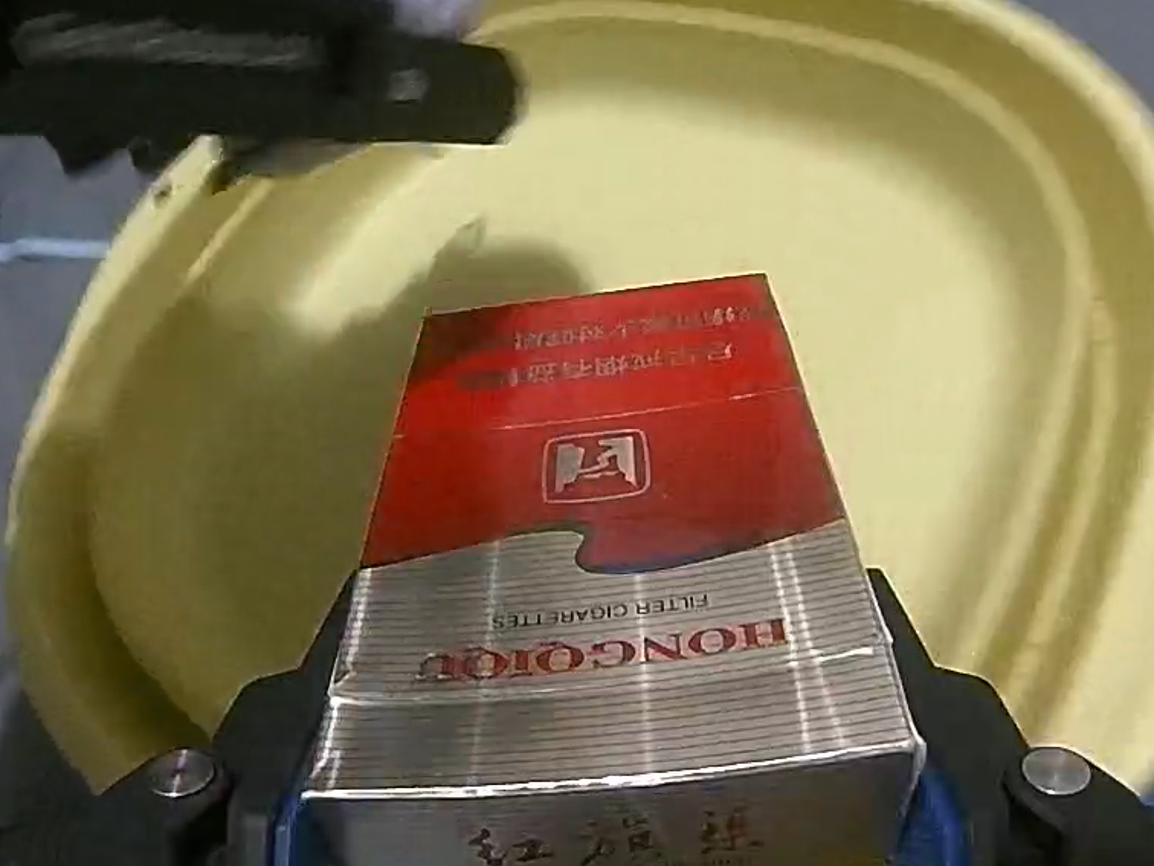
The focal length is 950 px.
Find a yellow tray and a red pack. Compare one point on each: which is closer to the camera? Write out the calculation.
Yellow tray: at (980, 239), depth ≈ 18.3 cm
Red pack: at (615, 652), depth ≈ 9.0 cm
Comparison: 9.0 < 18.3
Closer to the camera: red pack
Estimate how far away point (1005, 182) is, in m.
0.182
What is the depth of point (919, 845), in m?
0.076
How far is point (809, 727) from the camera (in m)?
0.079
